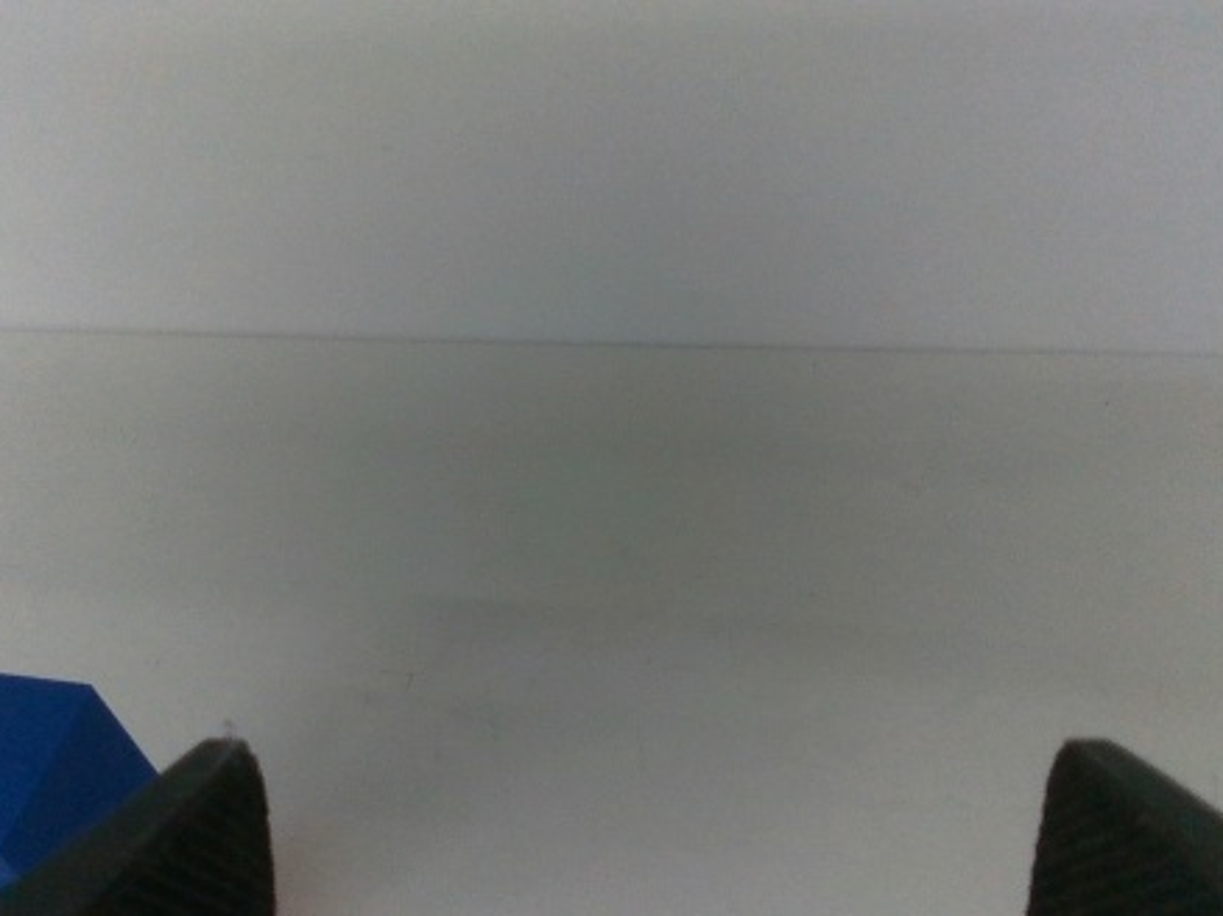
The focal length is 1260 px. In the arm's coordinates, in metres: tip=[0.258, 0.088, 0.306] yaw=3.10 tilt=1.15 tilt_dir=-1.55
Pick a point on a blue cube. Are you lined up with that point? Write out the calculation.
Blue cube: pixel (9, 763)
Where the gripper would land if it went straight down: below the picture
Gap right in the picture ≈ -0.192 m
Gap up in the picture ≈ 0.137 m
Picture right, in the arm's axes = (cos(yaw), sin(yaw)) = (cos(3.10), sin(3.10)) = (-0.999, 0.042)
Picture up, in the arm's axes = (-sin(yaw), cos(yaw)) = (-0.042, -0.999)
Move = gap right × picture right + gap up × picture up = -0.192 × (-0.999, 0.042) + 0.137 × (-0.042, -0.999) = (0.186, -0.145) m
New position = tip + move = (0.258, 0.088) + (0.186, -0.145) = (0.444, -0.057) m
Distance to move = √(0.186² + (-0.145)²) = 0.236 m
Lined up (within 0.02 m)? 0.236 ≥ 0.02, so no
